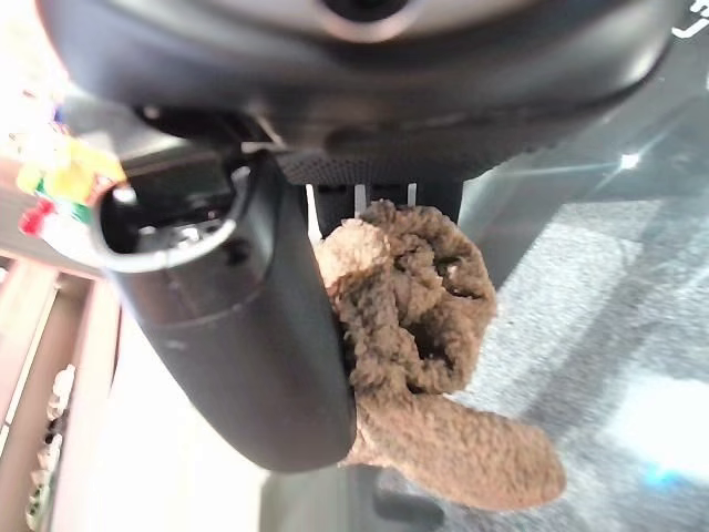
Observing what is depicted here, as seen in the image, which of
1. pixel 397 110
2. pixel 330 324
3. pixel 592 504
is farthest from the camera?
pixel 592 504

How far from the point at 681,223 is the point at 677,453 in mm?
94

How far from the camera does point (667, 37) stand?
0.04 metres

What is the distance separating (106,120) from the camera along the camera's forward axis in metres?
0.05

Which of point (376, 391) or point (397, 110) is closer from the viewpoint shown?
point (397, 110)

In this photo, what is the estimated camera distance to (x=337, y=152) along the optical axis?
0.192ft

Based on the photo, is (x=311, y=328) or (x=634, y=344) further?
(x=634, y=344)

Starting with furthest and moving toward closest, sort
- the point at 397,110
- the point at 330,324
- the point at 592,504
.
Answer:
the point at 592,504, the point at 330,324, the point at 397,110

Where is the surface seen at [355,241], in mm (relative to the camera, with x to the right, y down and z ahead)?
(0, -8, 79)

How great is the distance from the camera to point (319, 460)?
0.251ft

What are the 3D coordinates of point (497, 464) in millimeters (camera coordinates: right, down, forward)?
(31, 41, 71)

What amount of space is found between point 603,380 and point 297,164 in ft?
0.53

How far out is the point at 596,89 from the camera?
1.86 inches

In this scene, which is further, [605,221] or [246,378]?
[605,221]

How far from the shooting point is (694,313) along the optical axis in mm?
133

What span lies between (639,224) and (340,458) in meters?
0.17

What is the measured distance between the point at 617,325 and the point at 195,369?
17.2 cm

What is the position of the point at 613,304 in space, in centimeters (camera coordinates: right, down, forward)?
(11.9, 1.4, 15.2)

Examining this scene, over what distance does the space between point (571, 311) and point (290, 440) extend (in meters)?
0.15

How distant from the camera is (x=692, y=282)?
0.14m

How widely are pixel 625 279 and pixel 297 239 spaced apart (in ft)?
0.53

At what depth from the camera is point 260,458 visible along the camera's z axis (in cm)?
7.5

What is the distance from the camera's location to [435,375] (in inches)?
2.94
